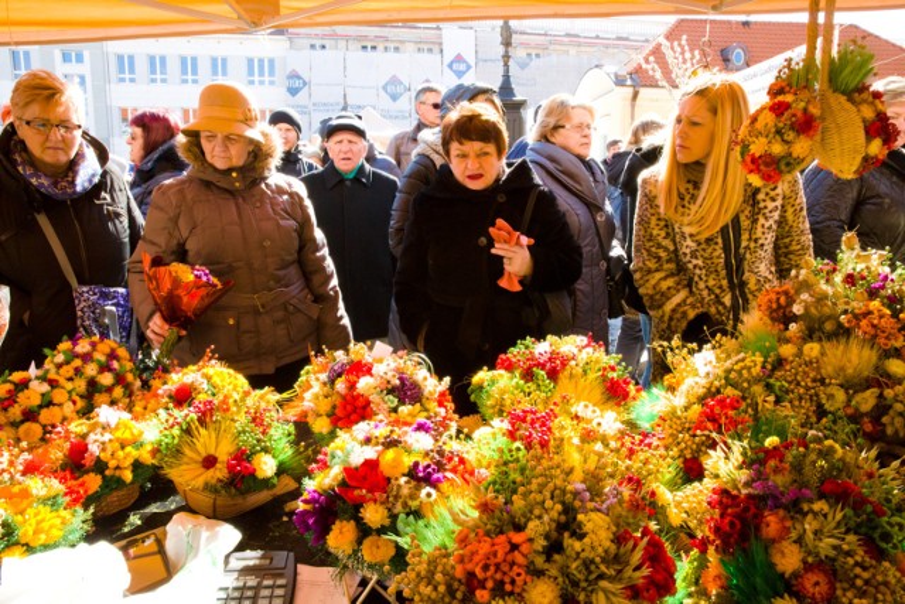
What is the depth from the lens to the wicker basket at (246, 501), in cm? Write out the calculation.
Edge pixels: (178, 492), (298, 485)
Physical size across the view ≈ 29.5 cm
Size in pixels = √((298 − 178)² + (492 − 485)²) = 120 px
Focal length ≈ 740 px
Distance = focal length × physical size ÷ size in pixels = 740 × 29.5 ÷ 120 = 181.9 cm
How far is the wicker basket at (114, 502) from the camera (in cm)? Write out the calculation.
Edge pixels: (93, 511), (141, 489)
Physical size across the view ≈ 13.3 cm
Size in pixels = √((141 − 93)² + (511 − 489)²) = 53 px
Distance = focal length × physical size ÷ size in pixels = 740 × 13.3 ÷ 53 = 185.7 cm
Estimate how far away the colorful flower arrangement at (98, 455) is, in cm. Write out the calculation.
Edge pixels: (62, 470), (150, 424)
Physical size across the view ≈ 24.8 cm
Size in pixels = √((150 − 62)² + (470 − 424)²) = 99 px
Distance = focal length × physical size ÷ size in pixels = 740 × 24.8 ÷ 99 = 185.4 cm
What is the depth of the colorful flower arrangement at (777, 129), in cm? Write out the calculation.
Edge pixels: (816, 70), (746, 178)
Physical size across the view ≈ 31.6 cm
Size in pixels = √((816 − 746)² + (178 − 70)²) = 129 px
Distance = focal length × physical size ÷ size in pixels = 740 × 31.6 ÷ 129 = 181.3 cm
